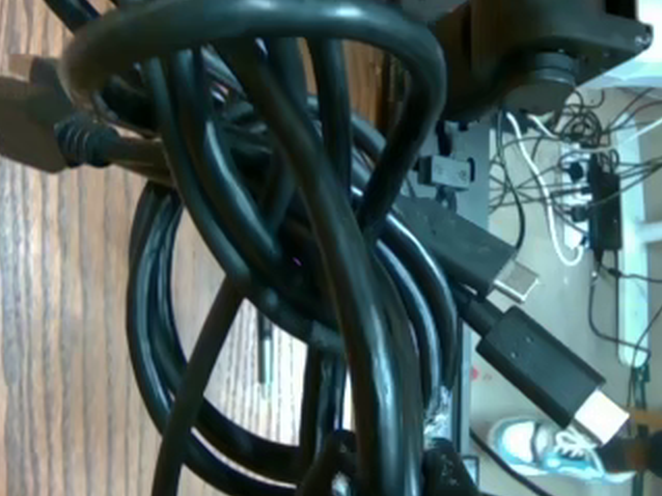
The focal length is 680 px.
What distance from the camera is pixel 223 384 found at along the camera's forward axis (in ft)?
1.194

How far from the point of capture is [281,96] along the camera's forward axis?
8.6cm

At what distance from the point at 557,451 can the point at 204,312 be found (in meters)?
1.224

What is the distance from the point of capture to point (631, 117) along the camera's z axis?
64.91 inches

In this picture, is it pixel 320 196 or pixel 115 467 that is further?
pixel 115 467

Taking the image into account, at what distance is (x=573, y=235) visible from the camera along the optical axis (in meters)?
1.612

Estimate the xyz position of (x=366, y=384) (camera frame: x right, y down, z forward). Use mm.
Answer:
(4, 16, 81)

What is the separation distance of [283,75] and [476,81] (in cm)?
25.3

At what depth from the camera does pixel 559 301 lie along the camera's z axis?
5.148 ft

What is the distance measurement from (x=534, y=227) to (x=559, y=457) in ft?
1.705

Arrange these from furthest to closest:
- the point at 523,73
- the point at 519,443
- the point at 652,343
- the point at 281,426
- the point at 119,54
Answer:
1. the point at 652,343
2. the point at 519,443
3. the point at 281,426
4. the point at 523,73
5. the point at 119,54

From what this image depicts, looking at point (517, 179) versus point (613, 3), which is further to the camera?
point (517, 179)

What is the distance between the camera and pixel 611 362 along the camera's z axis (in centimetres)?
161.0

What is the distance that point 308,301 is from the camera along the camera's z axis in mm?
109

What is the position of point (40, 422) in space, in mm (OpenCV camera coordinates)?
(-131, 80, 326)

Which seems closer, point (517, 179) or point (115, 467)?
point (115, 467)

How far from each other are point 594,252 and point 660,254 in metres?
0.215

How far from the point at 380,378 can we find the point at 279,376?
0.303 meters

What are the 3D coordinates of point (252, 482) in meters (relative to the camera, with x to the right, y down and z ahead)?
(-0.015, 0.045, 0.133)

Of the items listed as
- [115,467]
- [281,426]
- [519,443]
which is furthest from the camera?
[519,443]

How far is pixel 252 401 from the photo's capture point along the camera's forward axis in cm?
36.9

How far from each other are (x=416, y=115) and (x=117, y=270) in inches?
10.94

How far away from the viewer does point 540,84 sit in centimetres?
29.0
